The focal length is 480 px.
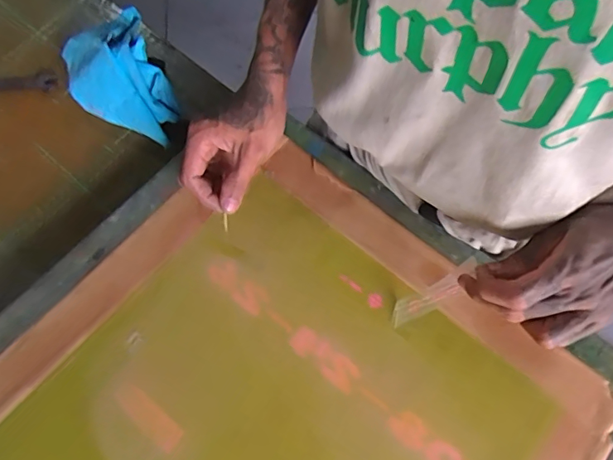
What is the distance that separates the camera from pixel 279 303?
444 mm

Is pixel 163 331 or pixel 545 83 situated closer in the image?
pixel 545 83

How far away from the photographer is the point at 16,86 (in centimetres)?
57.7

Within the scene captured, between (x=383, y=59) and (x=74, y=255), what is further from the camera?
(x=74, y=255)

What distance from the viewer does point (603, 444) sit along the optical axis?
39.4cm

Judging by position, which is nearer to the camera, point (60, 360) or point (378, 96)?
point (378, 96)

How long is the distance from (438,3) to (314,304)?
281mm

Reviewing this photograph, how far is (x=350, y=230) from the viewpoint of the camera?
1.565 ft

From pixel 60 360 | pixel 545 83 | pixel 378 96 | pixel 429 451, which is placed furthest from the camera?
pixel 60 360

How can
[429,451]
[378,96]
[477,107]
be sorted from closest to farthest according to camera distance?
1. [477,107]
2. [378,96]
3. [429,451]

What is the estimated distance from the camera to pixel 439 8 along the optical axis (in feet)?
0.797

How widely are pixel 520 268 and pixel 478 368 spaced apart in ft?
0.348

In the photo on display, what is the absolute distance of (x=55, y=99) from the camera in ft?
1.941

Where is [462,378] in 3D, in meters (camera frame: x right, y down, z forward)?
(0.139, 0.131, 0.418)

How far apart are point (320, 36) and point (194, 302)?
0.267 metres

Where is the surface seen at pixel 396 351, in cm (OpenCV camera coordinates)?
(8.2, 10.9, 42.6)

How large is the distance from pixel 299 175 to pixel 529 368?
287mm

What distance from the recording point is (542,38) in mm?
222

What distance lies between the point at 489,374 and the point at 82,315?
1.222ft

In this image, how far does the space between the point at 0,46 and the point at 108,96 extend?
0.161 metres

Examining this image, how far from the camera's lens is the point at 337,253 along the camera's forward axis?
1.581 ft

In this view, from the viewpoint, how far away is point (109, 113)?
1.817ft

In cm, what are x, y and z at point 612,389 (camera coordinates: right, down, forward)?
(27.1, 14.1, 40.9)
